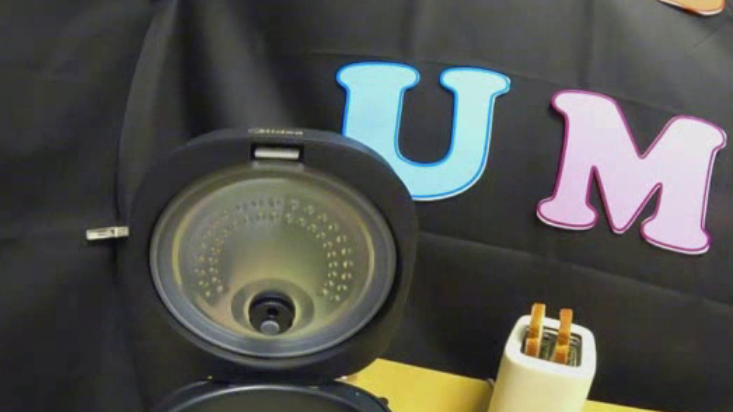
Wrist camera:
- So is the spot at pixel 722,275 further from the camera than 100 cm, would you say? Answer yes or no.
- No
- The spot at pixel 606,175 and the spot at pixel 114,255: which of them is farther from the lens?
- The spot at pixel 114,255 is the farther one.
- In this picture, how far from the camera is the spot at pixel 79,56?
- 78.2 cm.
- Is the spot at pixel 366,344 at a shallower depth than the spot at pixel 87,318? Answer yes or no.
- Yes
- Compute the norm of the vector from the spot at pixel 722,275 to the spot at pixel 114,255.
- approx 127.6 cm
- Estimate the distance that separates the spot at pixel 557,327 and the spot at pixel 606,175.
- Somewhere around 34.2 cm.
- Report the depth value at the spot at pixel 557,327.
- Somewhere near 62.1 cm.
